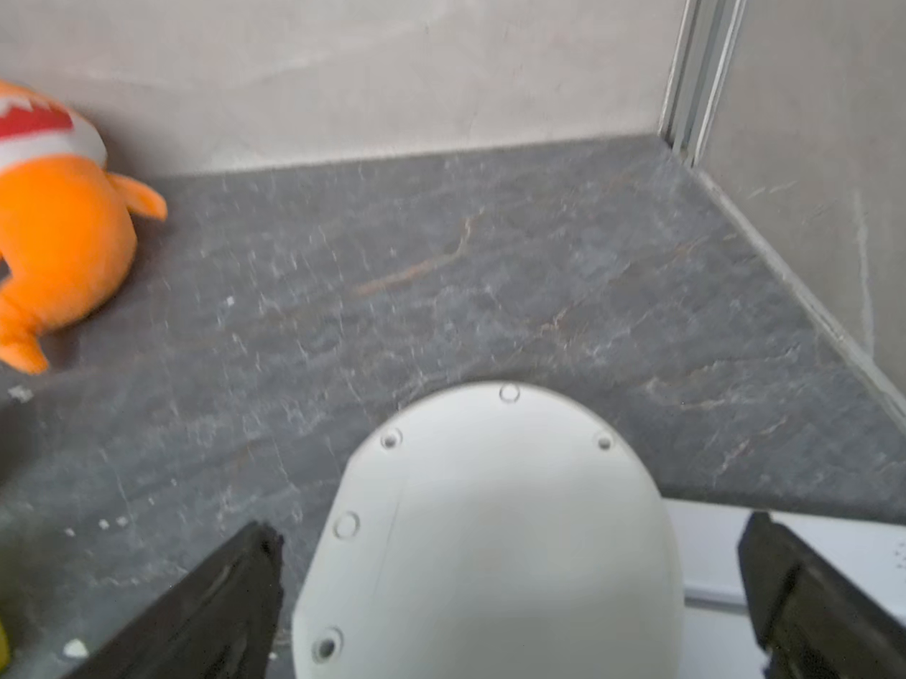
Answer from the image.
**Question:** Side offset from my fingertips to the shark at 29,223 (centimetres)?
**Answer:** left by 28.7

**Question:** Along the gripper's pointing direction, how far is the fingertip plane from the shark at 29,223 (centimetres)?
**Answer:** 19.5

